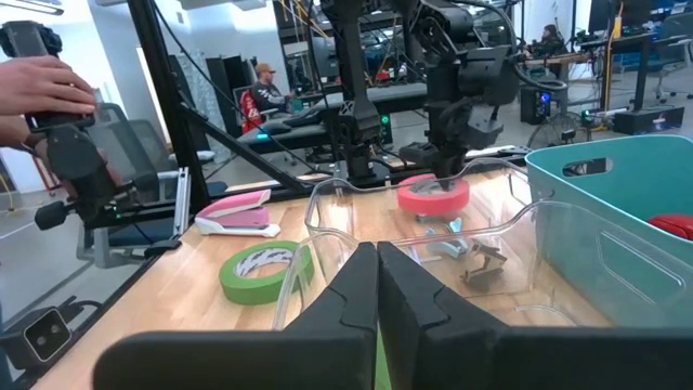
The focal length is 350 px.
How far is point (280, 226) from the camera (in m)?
0.638
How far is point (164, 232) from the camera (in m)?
0.771
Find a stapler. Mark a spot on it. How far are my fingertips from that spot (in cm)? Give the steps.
Where the fingertips would meet: pixel (379, 257), depth: about 10.9 cm
Stapler: pixel (234, 217), depth: about 62.1 cm
Ahead = object depth - fingertip depth = 62.1 - 10.9 = 51.2 cm
Right of the fingertips: about -20.5 cm
Down from the fingertips: about 1.6 cm
Distance = sqrt(ahead^2 + right^2 + down^2) = sqrt(51.2^2 + (-20.5)^2 + 1.6^2) = 55.2 cm
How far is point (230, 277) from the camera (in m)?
0.446
